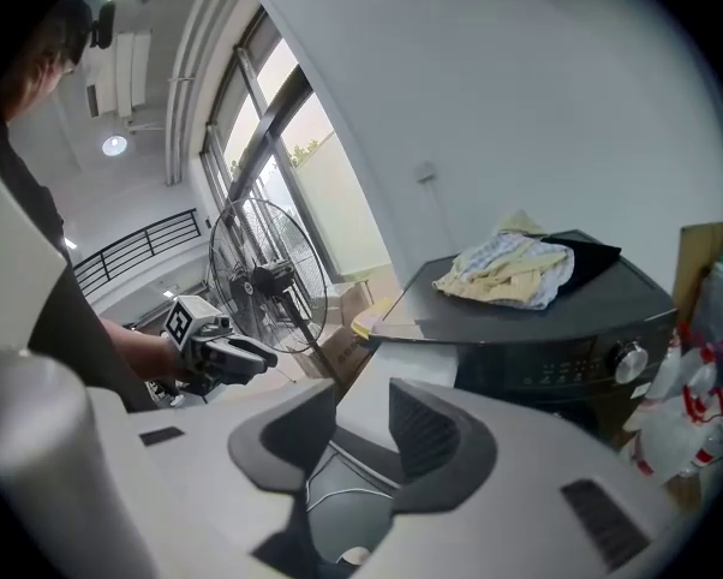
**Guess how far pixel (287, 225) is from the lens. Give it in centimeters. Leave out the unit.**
210.3

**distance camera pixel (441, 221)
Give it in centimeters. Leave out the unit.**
86.4

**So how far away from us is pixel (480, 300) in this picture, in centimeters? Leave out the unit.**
31.1

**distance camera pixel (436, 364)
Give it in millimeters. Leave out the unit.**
292

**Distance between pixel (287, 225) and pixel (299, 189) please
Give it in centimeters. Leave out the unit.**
51.4

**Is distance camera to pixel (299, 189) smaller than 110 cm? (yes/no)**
No.

